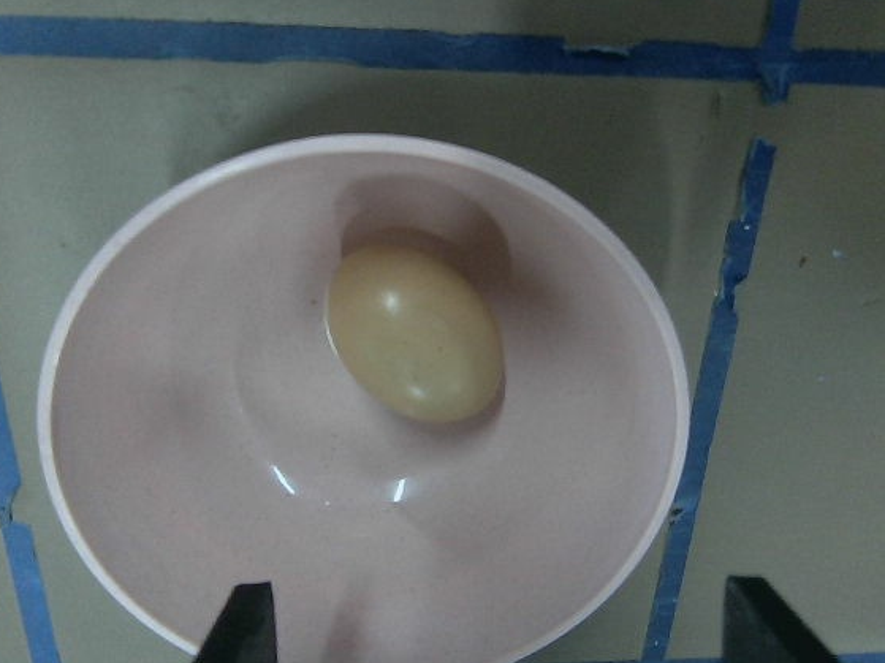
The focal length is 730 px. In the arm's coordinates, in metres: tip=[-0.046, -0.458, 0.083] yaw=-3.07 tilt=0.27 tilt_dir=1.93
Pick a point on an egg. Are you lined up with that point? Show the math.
Egg: pixel (412, 329)
Going straight down, the gripper lands at: (456, 425)
Error right in the image: about -0.014 m
Error up in the image: about 0.043 m
Image right, in the arm's axes = (cos(yaw), sin(yaw)) = (cos(-3.07), sin(-3.07)) = (-0.997, -0.072)
Image up, in the arm's axes = (-sin(yaw), cos(yaw)) = (0.072, -0.997)
Move = error right * image right + error up * image up = -0.014 * (-0.997, -0.072) + 0.043 * (0.072, -0.997) = (0.017, -0.042) m
Target = tip + move = (-0.046, -0.458) + (0.017, -0.042) = (-0.029, -0.500) m
Distance to move = sqrt(0.017^2 + (-0.042)^2) = 0.045 m
Lined up (within 0.02 m)? 0.045 >= 0.02, so no
